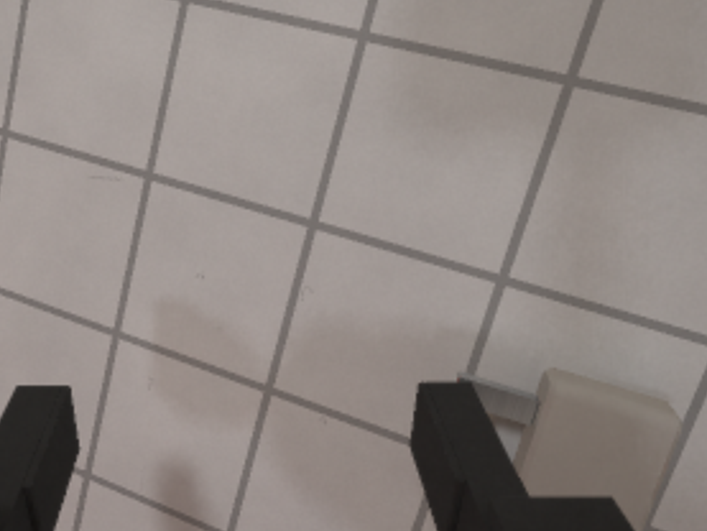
<question>Depth estimate for the plug near (588,437), please. A rough figure will do.</question>
<answer>approximately 15 cm</answer>
<question>Depth estimate for the spot at (488,67), please. A rough figure will do.</question>
<answer>approximately 15 cm</answer>
<question>Depth estimate for the spot at (39,348), please. A rough figure will do.</question>
<answer>approximately 18 cm</answer>
<question>Depth estimate for the spot at (641,190), please. A rough figure will do.</question>
<answer>approximately 15 cm</answer>
<question>Depth estimate for the spot at (282,57), please. A rough figure will do.</question>
<answer>approximately 16 cm</answer>
<question>Depth estimate for the spot at (325,381), please. A rough figure will do.</question>
<answer>approximately 17 cm</answer>
<question>Find the distance between the spot at (208,404) and the camera. A rough figure will do.</question>
<answer>approximately 18 cm</answer>
<question>At what distance from the camera does the spot at (427,164) appear? A rough figure will do.</question>
<answer>approximately 16 cm</answer>
